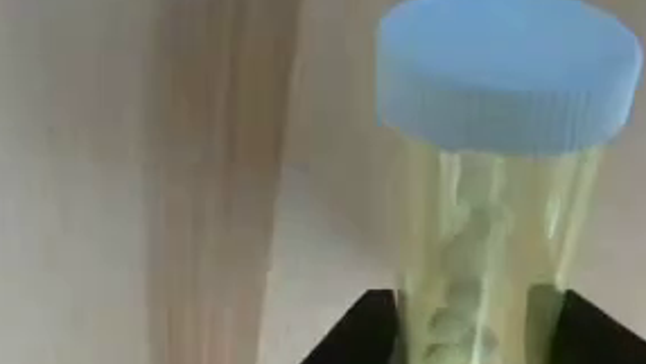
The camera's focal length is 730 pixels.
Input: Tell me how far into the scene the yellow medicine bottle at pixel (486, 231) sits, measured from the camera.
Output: 8.9 centimetres
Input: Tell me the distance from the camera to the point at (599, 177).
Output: 11.1 centimetres
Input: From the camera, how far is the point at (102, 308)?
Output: 12.1 centimetres
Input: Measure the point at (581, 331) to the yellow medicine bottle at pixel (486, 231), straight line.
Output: 1.7 centimetres
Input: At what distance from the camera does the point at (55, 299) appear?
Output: 12.0 centimetres
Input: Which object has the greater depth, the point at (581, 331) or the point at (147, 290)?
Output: the point at (147, 290)
